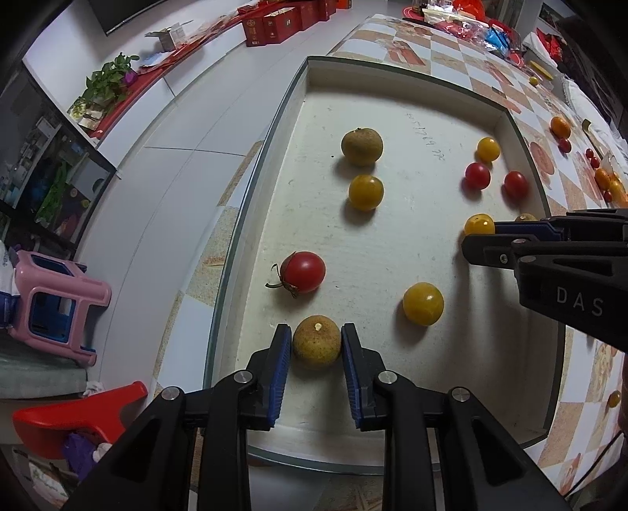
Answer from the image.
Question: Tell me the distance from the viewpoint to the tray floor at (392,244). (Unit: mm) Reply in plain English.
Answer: Looking through the camera, the tray floor at (392,244) is about 140 mm away.

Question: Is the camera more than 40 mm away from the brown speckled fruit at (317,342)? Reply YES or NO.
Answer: YES

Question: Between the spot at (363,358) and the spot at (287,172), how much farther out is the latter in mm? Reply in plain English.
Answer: Seen from the camera, the spot at (287,172) lies further off than the spot at (363,358) by about 70 mm.

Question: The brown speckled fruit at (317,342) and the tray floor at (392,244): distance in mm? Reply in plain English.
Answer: The real-world distance between the brown speckled fruit at (317,342) and the tray floor at (392,244) is approximately 75 mm.

